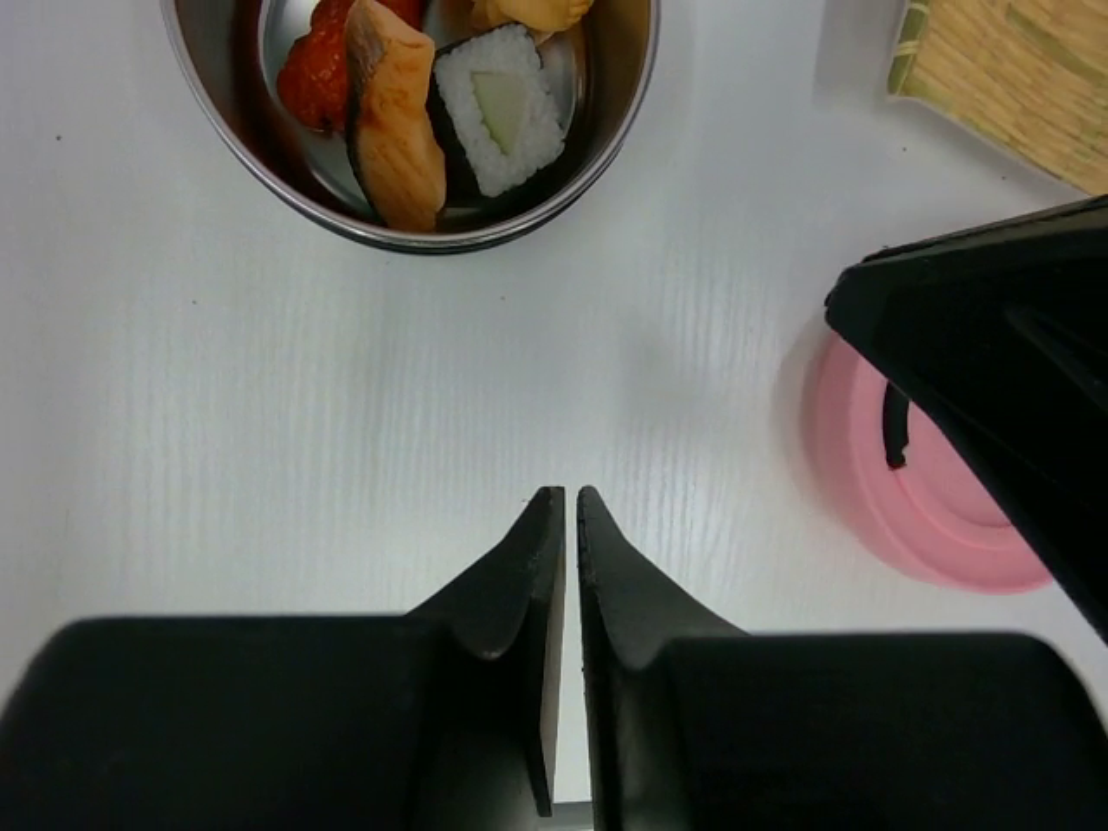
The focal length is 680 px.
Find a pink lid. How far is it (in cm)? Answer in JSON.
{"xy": [925, 515], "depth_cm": 26.3}
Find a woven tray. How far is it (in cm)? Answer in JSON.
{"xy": [1013, 68], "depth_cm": 23.4}
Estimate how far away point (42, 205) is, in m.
0.208
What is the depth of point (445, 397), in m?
0.241
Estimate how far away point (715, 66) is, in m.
0.238
